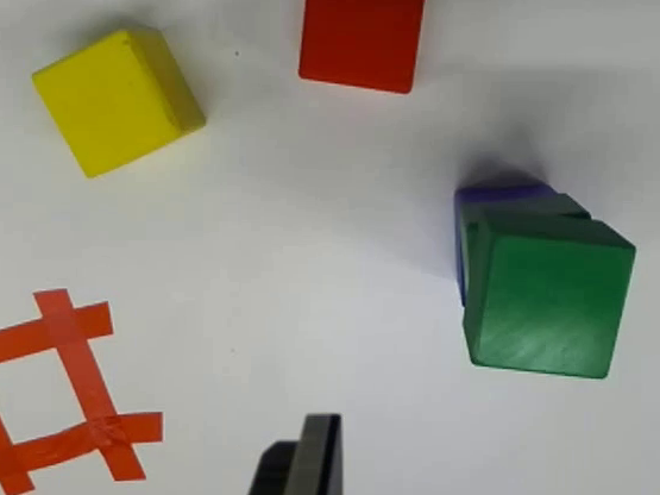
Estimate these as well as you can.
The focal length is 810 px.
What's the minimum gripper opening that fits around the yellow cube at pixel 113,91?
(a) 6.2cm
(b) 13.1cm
(a) 6.2cm
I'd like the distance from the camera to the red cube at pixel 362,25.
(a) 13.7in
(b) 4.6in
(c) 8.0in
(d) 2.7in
(a) 13.7in
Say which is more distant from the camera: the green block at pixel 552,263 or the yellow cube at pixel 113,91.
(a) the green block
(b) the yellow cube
(b) the yellow cube
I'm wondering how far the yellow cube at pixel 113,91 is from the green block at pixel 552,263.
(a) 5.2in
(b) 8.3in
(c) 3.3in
(b) 8.3in
